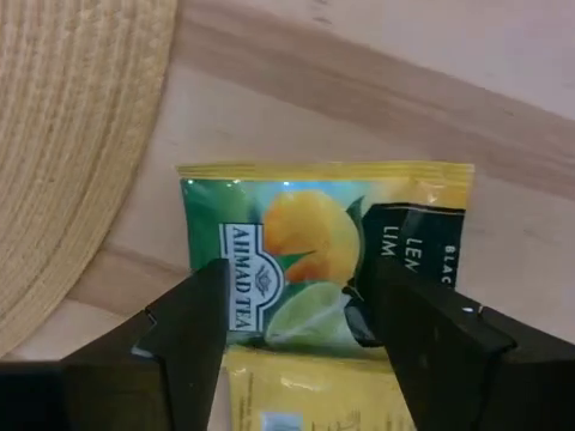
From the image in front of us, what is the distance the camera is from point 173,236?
0.390 ft

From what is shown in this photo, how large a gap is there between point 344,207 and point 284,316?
3.8 centimetres

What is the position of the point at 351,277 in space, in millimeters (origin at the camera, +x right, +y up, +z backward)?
(18, -17, -111)

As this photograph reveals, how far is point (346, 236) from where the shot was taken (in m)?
0.11

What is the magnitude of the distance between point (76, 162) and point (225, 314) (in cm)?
6.2

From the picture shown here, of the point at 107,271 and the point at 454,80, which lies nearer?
the point at 454,80

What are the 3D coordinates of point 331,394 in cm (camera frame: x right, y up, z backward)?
(1.4, -5.7, -12.5)

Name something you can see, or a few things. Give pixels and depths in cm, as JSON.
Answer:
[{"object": "yellow sachet", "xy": [298, 401], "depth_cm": 12.7}, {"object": "green-and-yellow sachet", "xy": [321, 259], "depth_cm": 11.0}]

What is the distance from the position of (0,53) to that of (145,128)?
43mm

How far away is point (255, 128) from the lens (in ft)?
0.35

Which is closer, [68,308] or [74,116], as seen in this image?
[74,116]

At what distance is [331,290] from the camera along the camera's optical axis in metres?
0.11

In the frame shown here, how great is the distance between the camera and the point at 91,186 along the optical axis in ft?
0.37

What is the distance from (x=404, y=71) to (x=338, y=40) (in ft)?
0.06

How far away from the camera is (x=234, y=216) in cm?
10.9

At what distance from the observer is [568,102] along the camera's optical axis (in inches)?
3.94

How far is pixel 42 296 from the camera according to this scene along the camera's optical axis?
0.12 metres
